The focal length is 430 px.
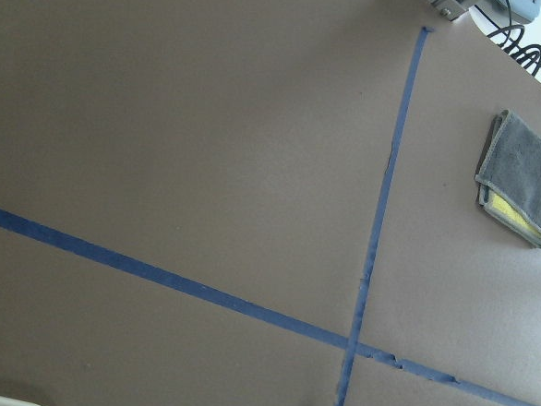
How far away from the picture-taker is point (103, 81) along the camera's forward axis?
29.9 cm

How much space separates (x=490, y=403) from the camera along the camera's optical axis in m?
0.43

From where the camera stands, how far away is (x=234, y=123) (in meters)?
0.34

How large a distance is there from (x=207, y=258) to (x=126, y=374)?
0.09 meters

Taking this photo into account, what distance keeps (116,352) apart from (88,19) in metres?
0.23

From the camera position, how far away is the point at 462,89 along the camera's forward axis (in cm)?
48.3

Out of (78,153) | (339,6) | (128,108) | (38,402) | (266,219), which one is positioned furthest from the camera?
(339,6)

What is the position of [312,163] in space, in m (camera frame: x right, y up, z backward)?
(0.036, 0.034, -0.372)

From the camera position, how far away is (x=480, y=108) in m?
0.49

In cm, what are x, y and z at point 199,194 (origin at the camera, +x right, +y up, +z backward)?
(-5.3, 0.7, -32.0)

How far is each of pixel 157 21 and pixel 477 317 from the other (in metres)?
0.41

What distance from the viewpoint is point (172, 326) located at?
297 millimetres

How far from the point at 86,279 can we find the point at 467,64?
0.46 metres

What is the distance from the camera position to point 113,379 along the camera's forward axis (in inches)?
10.79

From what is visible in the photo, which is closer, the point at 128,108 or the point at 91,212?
the point at 91,212

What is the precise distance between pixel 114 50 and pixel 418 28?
32.2 centimetres

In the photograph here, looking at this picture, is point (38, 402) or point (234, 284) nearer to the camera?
point (38, 402)

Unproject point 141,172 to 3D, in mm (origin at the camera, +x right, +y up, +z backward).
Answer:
(-91, 22, -302)

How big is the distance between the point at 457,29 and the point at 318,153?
261 mm

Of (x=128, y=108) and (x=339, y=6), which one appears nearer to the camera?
(x=128, y=108)

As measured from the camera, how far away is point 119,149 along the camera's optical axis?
298 mm

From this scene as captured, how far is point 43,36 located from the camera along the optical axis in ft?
0.94

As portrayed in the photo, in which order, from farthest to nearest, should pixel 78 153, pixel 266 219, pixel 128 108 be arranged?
1. pixel 266 219
2. pixel 128 108
3. pixel 78 153
